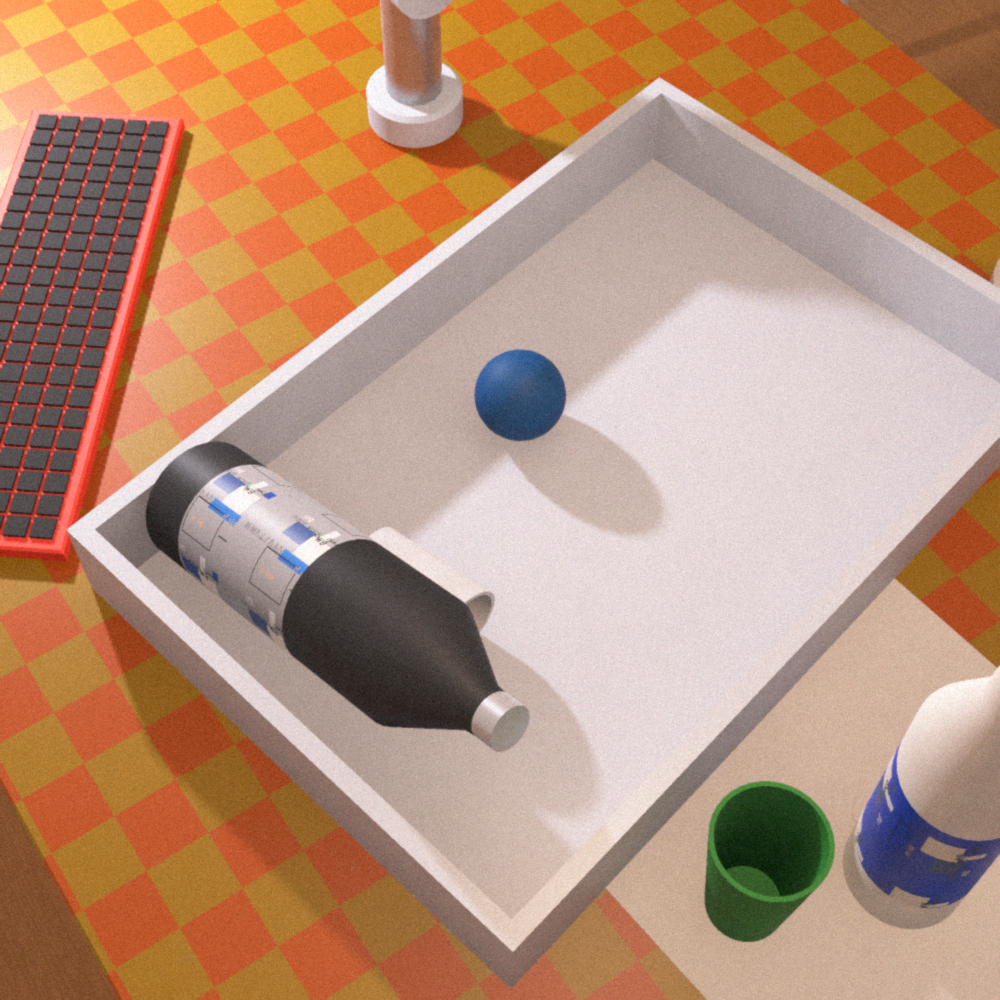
[request] I'm trying to figure out if the keyboard at (69,305) or the cup at (764,858) is closer to the camera. Which? Reply in plain English.
[reply] the cup
[request] the bottle at (330,596) vs the ball at (520,395), which is further away
Reply in plain English.
[reply] My answer is the ball.
[request] Which is at less depth: point (457,103) or point (263,437)? Reply in plain English.
[reply] It looks like point (263,437) is nearer.
[request] Give me the range from the camera to point (886,329). Reply in plain English.
[reply] Roughly 118.4 cm.
[request] Range to point (865,300)? Reply in plain English.
[reply] Maybe 120.0 cm.
[request] How far does the camera sit from point (391,789)? Reply in plain English.
[reply] Its depth is about 97.2 cm.
